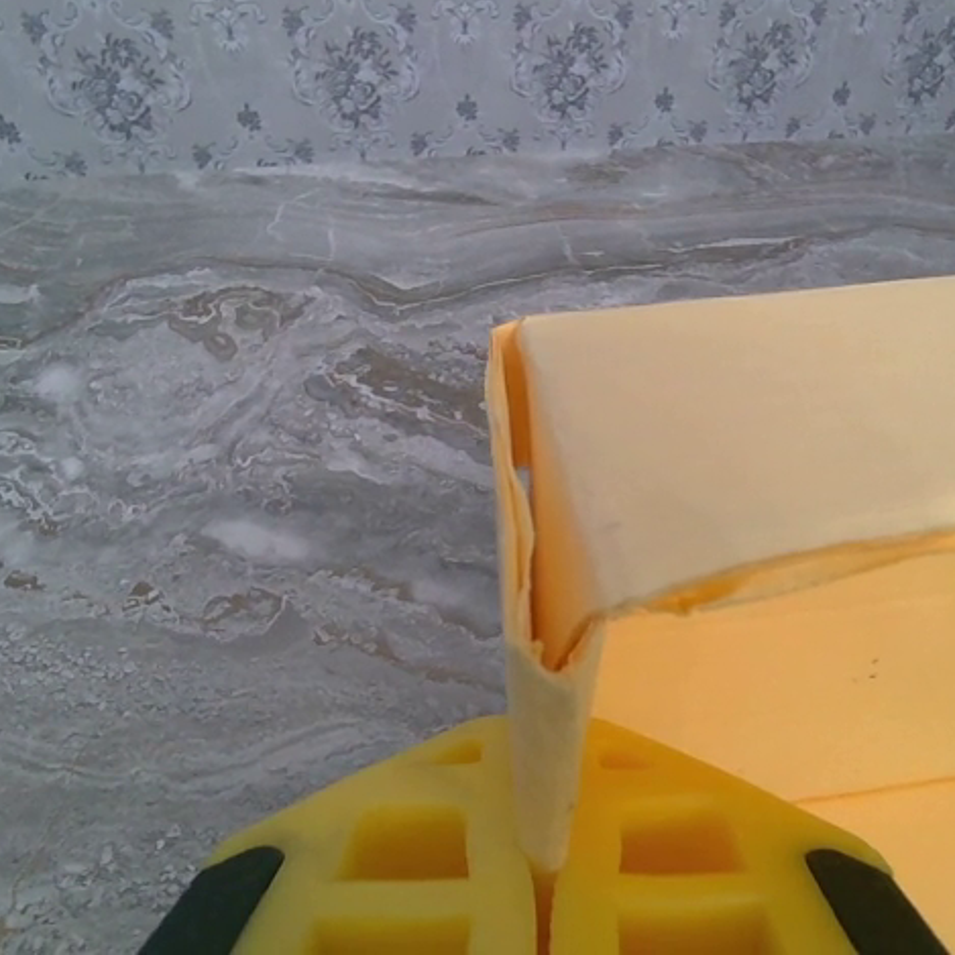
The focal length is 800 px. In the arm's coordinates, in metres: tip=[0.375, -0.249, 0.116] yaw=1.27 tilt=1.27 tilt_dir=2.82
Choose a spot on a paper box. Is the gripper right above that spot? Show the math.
Paper box: pixel (835, 542)
Going straight down, the gripper lands at: (542, 768)
Gap right in the image ~ 0.016 m
Gap up in the image ~ -0.008 m, ignoring height (the point only appears above the landing spot because of the viewpoint)
Image right, in the arm's axes = (cos(yaw), sin(yaw)) = (cos(1.27), sin(1.27)) = (0.296, 0.955)
Image up, in the arm's axes = (-sin(yaw), cos(yaw)) = (-0.955, 0.296)
Move = gap right * image right + gap up * image up = 0.016 * (0.296, 0.955) + (-0.008) * (-0.955, 0.296) = (0.012, 0.013) m
Goal = tip + move = (0.375, -0.249) + (0.012, 0.013) = (0.387, -0.236) m
Length of the move = sqrt(0.012**2 + 0.013**2) = 0.018 m
Lined up (within 0.02 m)? 0.018 < 0.02, so yes
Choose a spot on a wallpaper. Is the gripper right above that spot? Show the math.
Wallpaper: pixel (3, 78)
Going straight down, the gripper lands at: (542, 768)
Gap right in the image ~ -0.253 m
Gap up in the image ~ 0.354 m
Image right, in the arm's axes = (cos(yaw), sin(yaw)) = (cos(1.27), sin(1.27)) = (0.296, 0.955)
Image up, in the arm's axes = (-sin(yaw), cos(yaw)) = (-0.955, 0.296)
Move = gap right * image right + gap up * image up = -0.253 * (0.296, 0.955) + 0.354 * (-0.955, 0.296) = (-0.413, -0.137) m
Goal = tip + move = (0.375, -0.249) + (-0.413, -0.137) = (-0.038, -0.386) m
Length of the move = sqrt((-0.413)**2 + (-0.137)**2) = 0.435 m
Lined up (within 0.02 m)? 0.435 >= 0.02, so no
